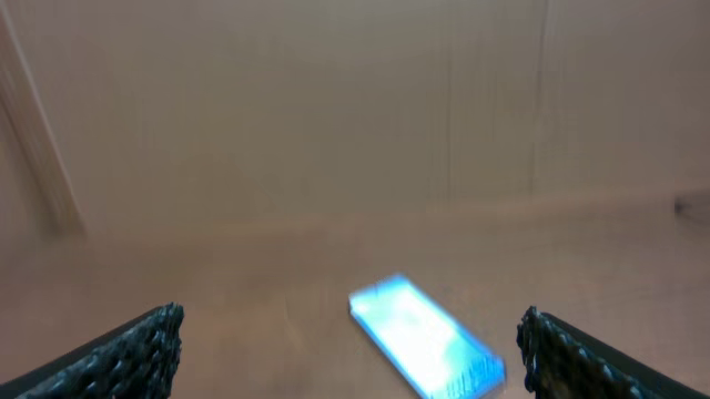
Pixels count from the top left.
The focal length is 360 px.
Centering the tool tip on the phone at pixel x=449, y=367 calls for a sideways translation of 0.081 meters to the right.
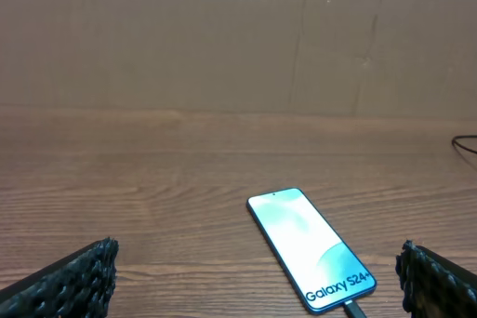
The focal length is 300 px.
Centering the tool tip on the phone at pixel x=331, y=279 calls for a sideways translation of 0.066 meters to the right.
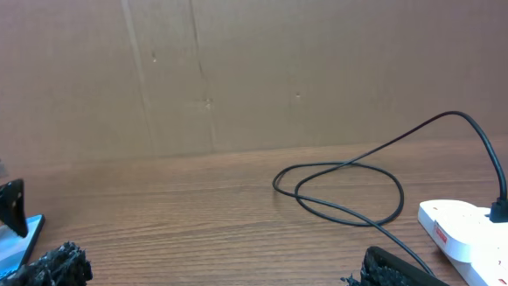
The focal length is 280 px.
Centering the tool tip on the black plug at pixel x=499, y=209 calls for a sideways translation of 0.260 meters to the right.
